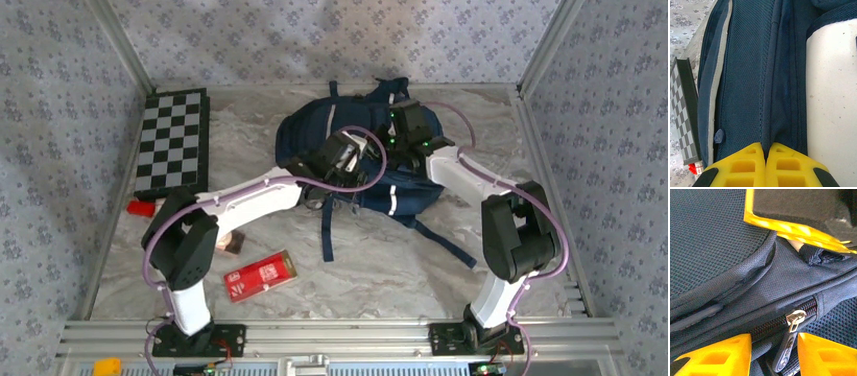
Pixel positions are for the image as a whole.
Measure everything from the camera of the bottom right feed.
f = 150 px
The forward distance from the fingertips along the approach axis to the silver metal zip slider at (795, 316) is 0.006m.
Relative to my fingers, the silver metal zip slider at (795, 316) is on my right.
